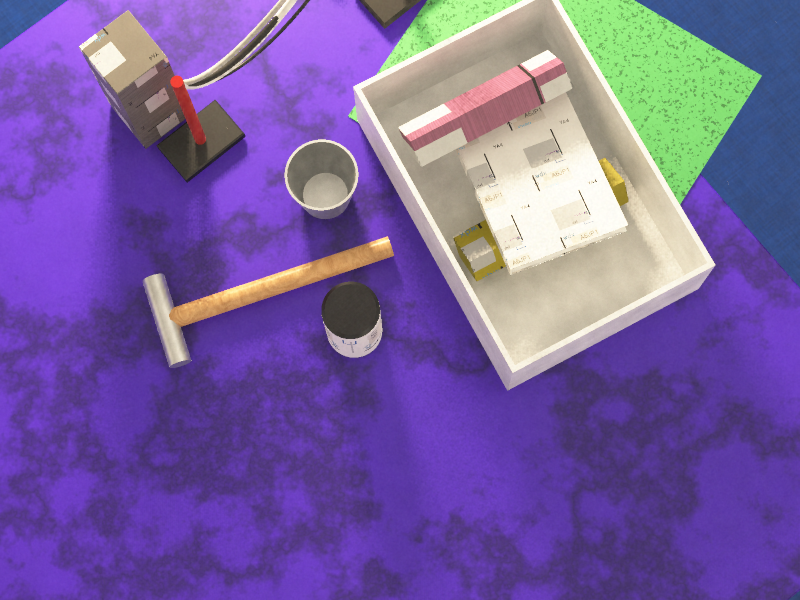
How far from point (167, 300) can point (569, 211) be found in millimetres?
484

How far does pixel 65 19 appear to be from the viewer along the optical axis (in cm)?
211.6

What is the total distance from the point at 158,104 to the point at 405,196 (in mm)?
308

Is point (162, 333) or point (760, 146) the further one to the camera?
point (760, 146)

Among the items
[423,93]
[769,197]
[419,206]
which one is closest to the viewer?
[419,206]

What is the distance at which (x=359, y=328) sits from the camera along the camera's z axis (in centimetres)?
190.2

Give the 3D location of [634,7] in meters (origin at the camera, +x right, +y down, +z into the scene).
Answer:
(0.290, -0.362, 2.108)

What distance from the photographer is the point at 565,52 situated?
204.4cm

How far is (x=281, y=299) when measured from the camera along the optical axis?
2035mm

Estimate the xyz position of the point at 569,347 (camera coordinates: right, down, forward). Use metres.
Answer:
(0.192, 0.054, 1.932)

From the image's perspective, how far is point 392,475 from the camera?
198.8 cm

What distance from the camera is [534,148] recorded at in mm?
1981

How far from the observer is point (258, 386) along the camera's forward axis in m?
2.013

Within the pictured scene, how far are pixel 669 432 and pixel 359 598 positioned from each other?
1.344 feet

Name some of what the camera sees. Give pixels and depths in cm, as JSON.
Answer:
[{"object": "book", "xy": [541, 186], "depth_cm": 196.4}, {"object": "hammer", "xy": [246, 294], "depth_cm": 201.1}]

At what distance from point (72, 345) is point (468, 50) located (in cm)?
58.8

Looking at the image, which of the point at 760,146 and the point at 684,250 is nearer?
the point at 684,250

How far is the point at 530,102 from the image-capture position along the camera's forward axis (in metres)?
1.964
